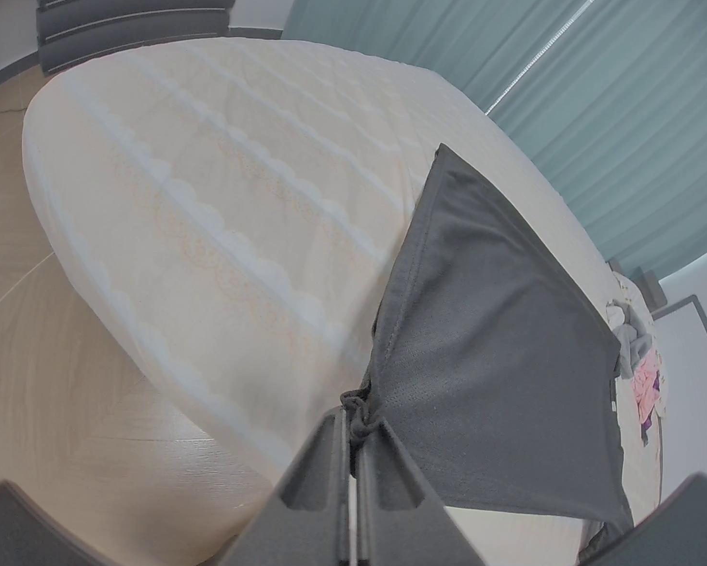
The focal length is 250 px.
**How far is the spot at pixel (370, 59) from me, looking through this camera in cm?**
54

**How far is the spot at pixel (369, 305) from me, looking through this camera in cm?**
17

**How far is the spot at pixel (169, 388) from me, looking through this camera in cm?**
12

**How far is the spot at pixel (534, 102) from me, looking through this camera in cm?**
103

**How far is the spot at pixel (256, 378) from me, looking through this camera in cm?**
12

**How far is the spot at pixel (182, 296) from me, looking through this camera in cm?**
12

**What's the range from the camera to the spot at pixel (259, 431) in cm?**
12

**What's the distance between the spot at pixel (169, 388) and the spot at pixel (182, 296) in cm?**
5

